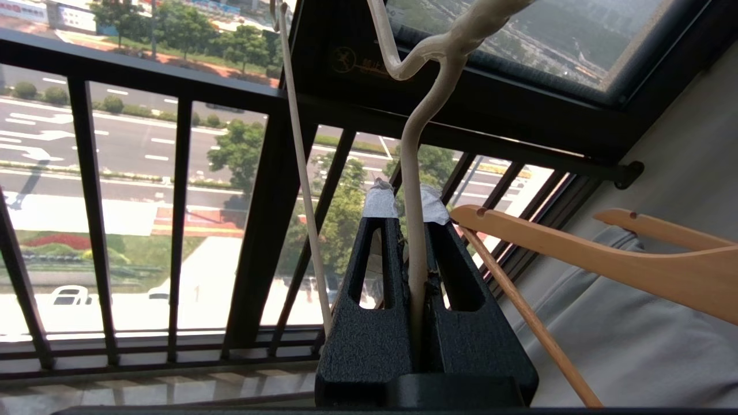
1. What's the camera depth reading for the spot at pixel x=704, y=71? Report lengths in inches. Reply in plain English.
Close to 29.0in.
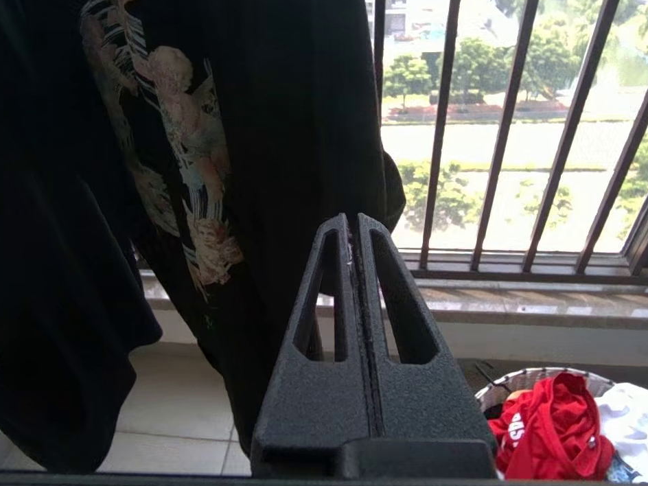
2. What's the camera depth reading for the spot at pixel x=624, y=250? Report lengths in inches. Reply in plain English.
Close to 46.1in.
